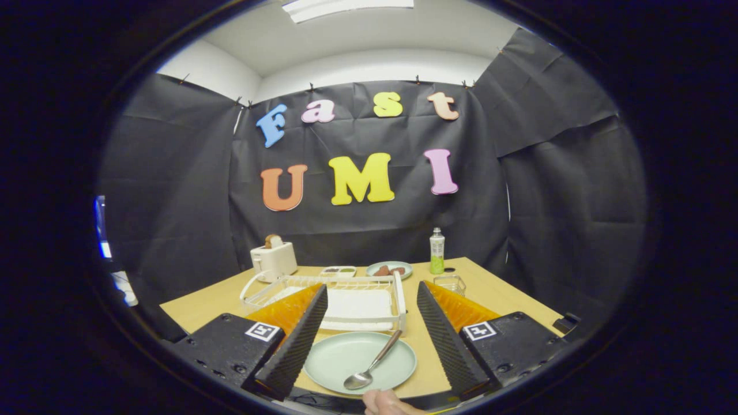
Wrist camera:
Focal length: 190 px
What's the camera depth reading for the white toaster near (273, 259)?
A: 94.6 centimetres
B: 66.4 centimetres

B

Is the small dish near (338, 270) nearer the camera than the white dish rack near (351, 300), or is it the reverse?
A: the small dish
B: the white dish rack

B

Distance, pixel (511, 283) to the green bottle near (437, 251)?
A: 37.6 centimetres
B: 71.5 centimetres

B

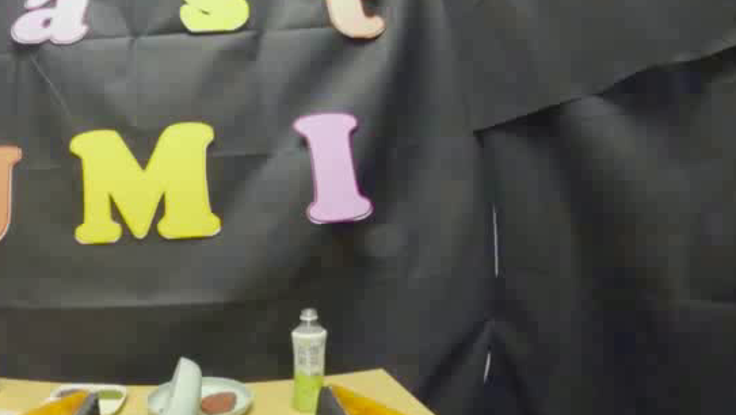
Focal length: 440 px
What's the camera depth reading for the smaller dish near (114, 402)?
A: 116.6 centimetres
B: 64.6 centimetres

B

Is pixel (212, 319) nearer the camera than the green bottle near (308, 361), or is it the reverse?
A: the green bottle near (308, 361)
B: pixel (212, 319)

A

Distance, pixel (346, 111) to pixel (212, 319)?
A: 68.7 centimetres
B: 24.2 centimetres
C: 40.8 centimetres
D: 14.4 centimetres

A

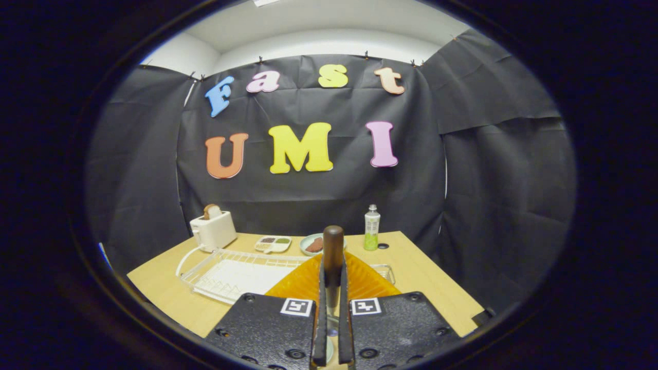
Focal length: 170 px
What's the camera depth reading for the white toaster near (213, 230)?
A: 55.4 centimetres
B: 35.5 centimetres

A

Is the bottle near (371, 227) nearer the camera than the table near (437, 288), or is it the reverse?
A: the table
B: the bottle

A

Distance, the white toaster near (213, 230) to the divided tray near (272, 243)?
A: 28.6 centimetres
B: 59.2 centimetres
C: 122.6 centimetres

A

